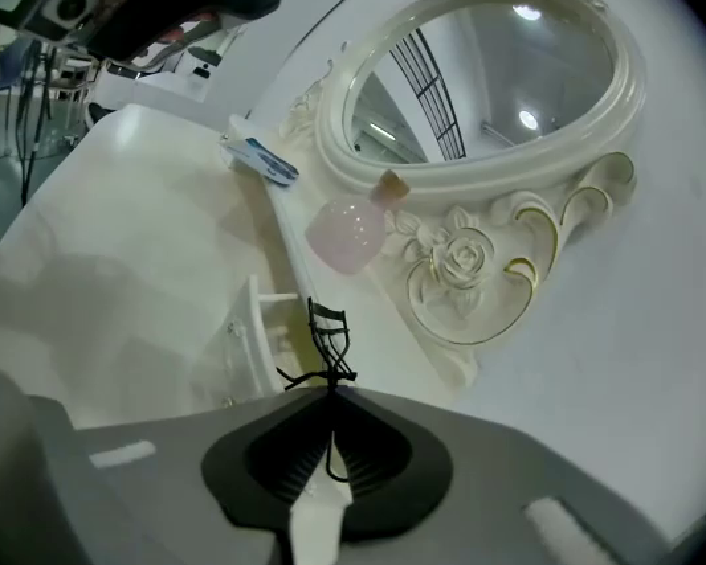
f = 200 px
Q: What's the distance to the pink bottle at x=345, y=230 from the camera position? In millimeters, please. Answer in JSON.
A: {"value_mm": 189}
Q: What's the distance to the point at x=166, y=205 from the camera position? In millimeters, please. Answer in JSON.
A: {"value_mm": 194}
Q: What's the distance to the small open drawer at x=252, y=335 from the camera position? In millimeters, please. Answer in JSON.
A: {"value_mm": 114}
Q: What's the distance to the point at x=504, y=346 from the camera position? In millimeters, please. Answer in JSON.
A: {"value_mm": 181}
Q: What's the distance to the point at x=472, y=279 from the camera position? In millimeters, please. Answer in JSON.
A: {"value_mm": 186}
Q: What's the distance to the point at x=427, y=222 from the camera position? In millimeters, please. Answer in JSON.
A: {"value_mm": 234}
